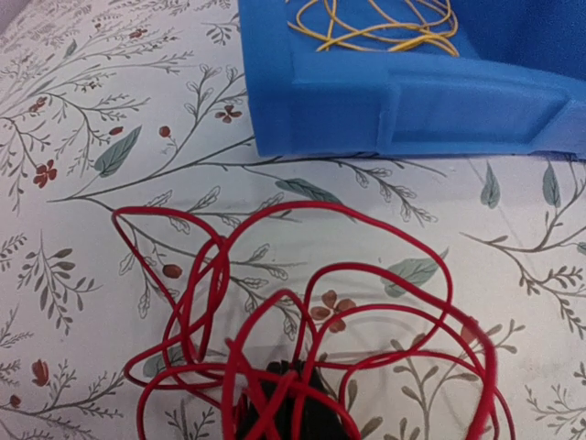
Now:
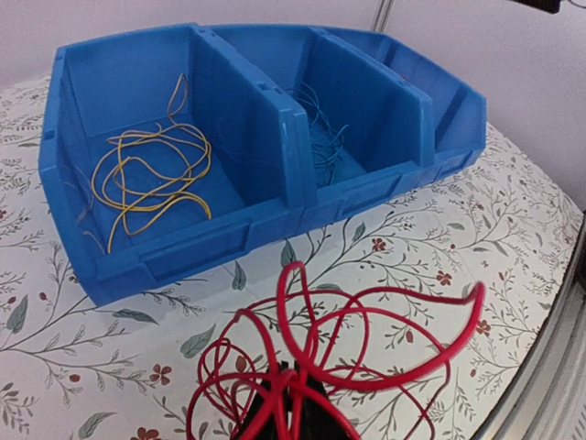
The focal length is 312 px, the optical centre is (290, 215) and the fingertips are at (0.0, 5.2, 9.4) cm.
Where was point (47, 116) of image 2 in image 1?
out of view
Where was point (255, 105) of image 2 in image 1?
out of view
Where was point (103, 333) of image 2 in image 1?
[250, 209]
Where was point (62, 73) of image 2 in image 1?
out of view
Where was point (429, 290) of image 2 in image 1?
out of view
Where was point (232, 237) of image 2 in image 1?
[528, 112]
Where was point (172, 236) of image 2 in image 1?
[456, 62]
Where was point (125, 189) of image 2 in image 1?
[335, 17]
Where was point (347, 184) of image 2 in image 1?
out of view
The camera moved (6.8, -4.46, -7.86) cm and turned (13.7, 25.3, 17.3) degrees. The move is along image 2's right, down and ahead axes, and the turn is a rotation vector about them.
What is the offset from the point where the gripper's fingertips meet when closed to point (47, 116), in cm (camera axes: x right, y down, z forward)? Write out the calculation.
Match in image 1: out of view, so can't triangulate
Depth ≈ 14.7 cm
Right of the camera ≈ -15.1 cm
Down from the camera ≈ -6.1 cm
Offset = (right, down, depth) - fingertips = (-15.1, -6.1, 14.7) - (0.0, 5.2, 9.4) = (-15.1, -11.3, 5.3) cm
Between the fingers? no
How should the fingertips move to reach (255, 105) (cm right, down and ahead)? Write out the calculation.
Match in image 1: out of view, so can't triangulate
Depth ≈ 20.5 cm
Right of the camera ≈ -2.4 cm
Down from the camera ≈ -7.5 cm
Offset = (right, down, depth) - fingertips = (-2.4, -7.5, 20.5) - (0.0, 5.2, 9.4) = (-2.4, -12.7, 11.1) cm
Between the fingers? no
